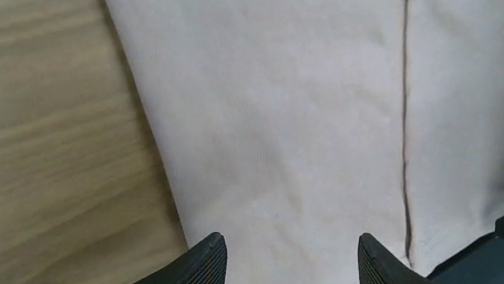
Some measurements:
The gap between the jaw tips and the tan cloth located at column 261, row 24 is about 3.6 inches.
